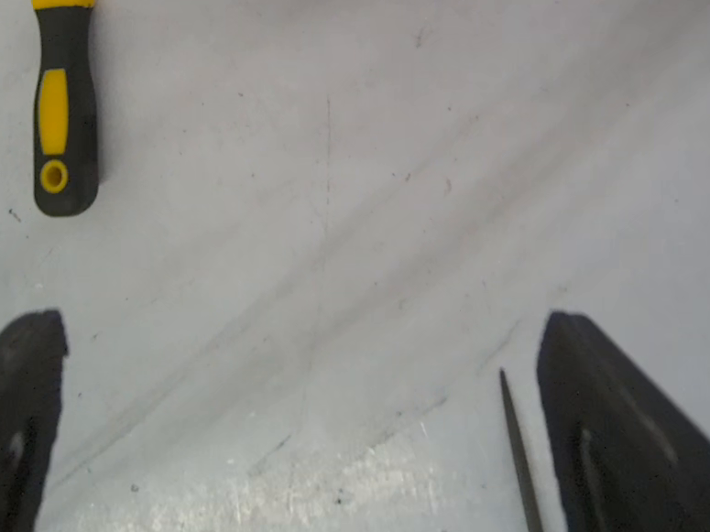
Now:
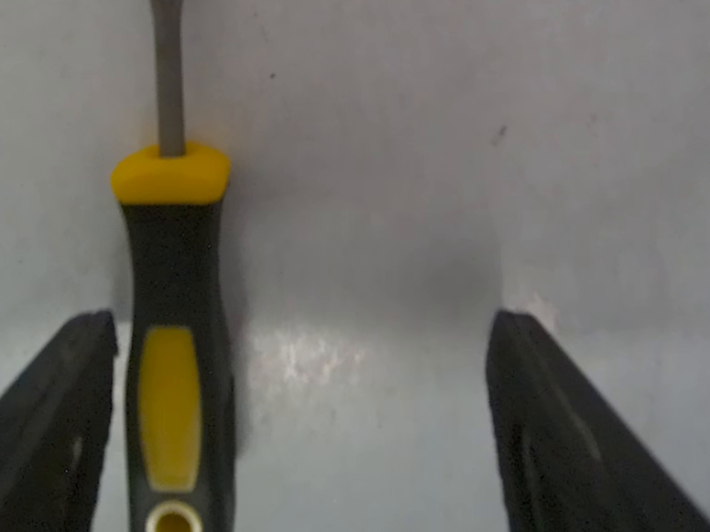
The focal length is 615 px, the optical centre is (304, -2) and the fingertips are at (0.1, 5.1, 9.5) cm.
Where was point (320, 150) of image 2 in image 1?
out of view
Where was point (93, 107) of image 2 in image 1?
out of view
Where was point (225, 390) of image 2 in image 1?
[89, 114]
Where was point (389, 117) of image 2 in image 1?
out of view
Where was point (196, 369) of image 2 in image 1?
[67, 91]
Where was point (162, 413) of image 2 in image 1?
[49, 116]
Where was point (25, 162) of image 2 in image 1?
out of view
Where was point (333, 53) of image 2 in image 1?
out of view
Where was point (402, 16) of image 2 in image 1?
out of view
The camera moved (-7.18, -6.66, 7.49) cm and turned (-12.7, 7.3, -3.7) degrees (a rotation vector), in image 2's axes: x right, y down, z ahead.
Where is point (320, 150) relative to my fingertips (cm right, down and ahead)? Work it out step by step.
Same point in image 1: out of view, so can't triangulate
Depth ≈ 9.6 cm
Right of the camera ≈ 0.2 cm
Down from the camera ≈ 2.2 cm
Offset = (right, down, depth) − fingertips = (0.2, 2.2, 9.6) − (0.1, 5.1, 9.5) = (0.1, -2.9, 0.1) cm
If I closed now, would that point be between the fingertips? no
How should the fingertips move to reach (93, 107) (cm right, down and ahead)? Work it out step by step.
Same point in image 1: out of view, so can't triangulate
Depth ≈ 9.5 cm
Right of the camera = (x − centre x) × depth ÷ focal length = (93 − 304) × 9.5 ÷ 615 = -3.3 cm
Down from the camera = (y − centre y) × depth ÷ focal length = (107 − (-2)) × 9.5 ÷ 615 = 1.7 cm
Offset = (right, down, depth) − fingertips = (-3.3, 1.7, 9.5) − (0.1, 5.1, 9.5) = (-3.4, -3.4, 0.0) cm
If I closed now, would that point be between the fingertips? no
